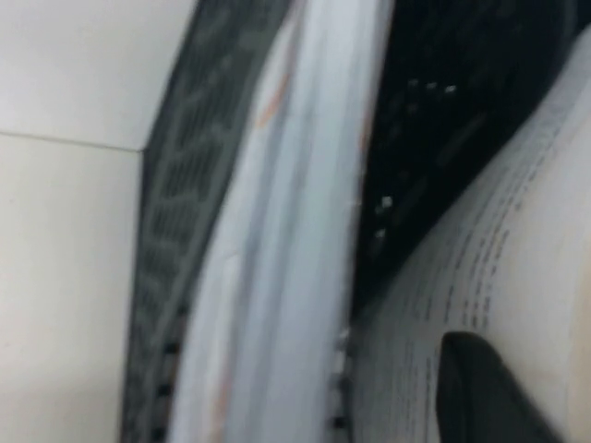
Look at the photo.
Between the spot at 263,167 and the spot at 101,364, the one that comes first in depth is the spot at 263,167.
Along the camera's viewing axis, the spot at 42,308 is 355 mm out.
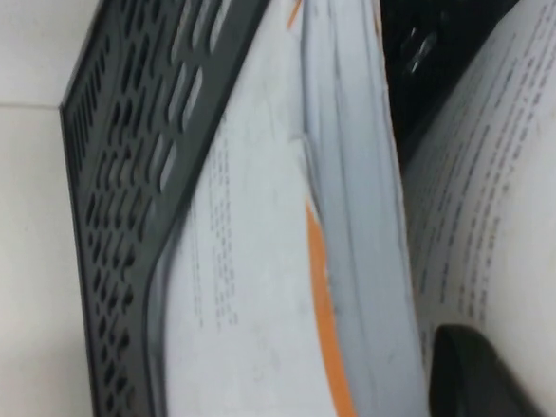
Between the spot at 213,69 and the spot at 49,314, the one that comes first in depth is the spot at 213,69.
Along the camera's viewing axis, the spot at 401,86 is 202 mm out.
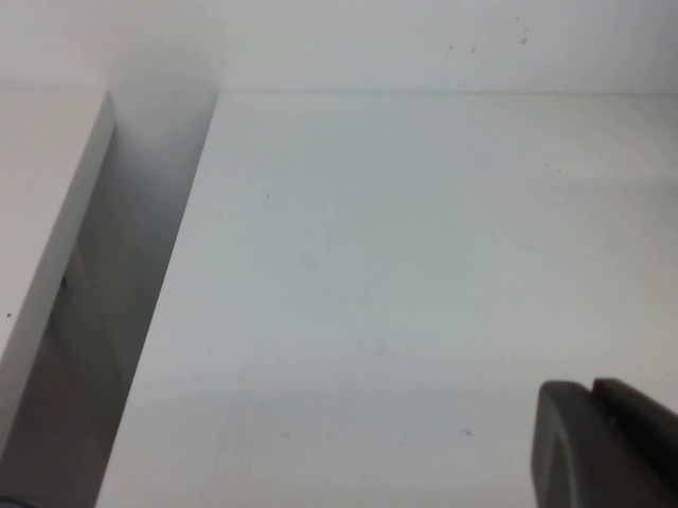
Between the spot at 417,54 and the spot at 355,449, the one that comes first in depth is the spot at 355,449.
Along the camera's viewing axis, the spot at 506,460 is 293 mm out.
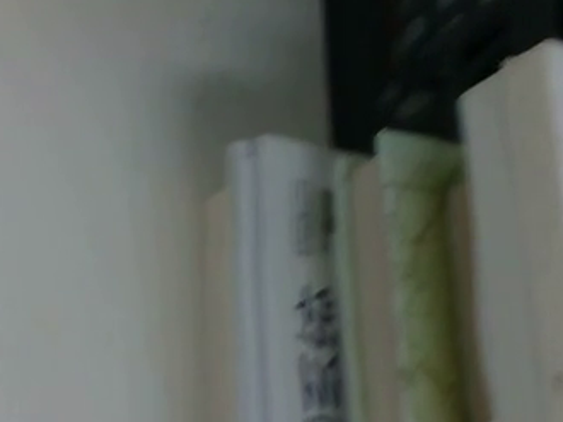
Between the spot at 4,243 and the spot at 258,93, the one that comes first in depth is the spot at 4,243.
Along the camera's viewing axis, the spot at 473,48 is 366 mm out.
